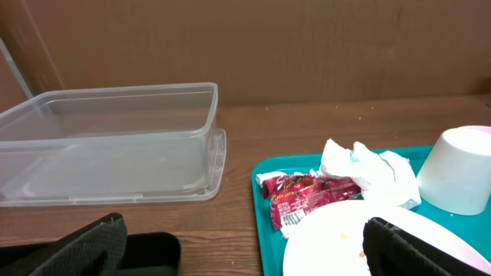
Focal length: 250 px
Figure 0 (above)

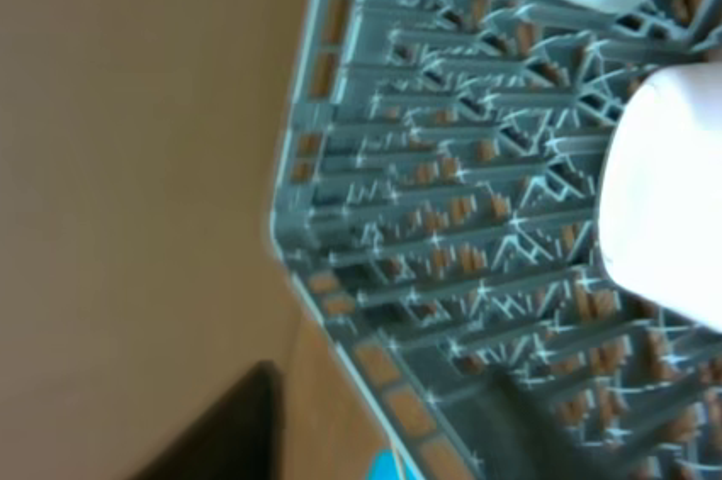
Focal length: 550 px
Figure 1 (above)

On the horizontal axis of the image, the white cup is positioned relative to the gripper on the right.
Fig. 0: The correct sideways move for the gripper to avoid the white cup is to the left.
